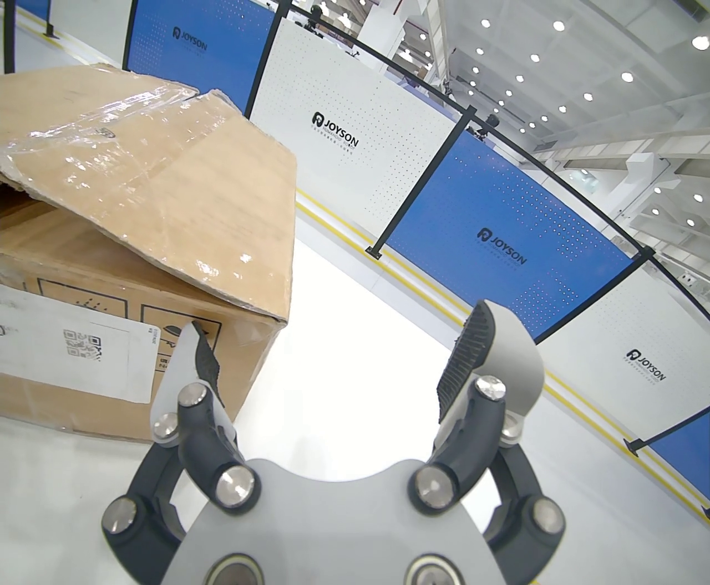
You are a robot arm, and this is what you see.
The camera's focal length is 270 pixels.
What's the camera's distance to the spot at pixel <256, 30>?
approx. 1.77 m
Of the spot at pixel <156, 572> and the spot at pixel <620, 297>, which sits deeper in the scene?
the spot at pixel <620, 297>
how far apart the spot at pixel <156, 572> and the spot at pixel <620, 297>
approx. 2.57 m
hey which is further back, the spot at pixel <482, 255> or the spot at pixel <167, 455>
the spot at pixel <482, 255>
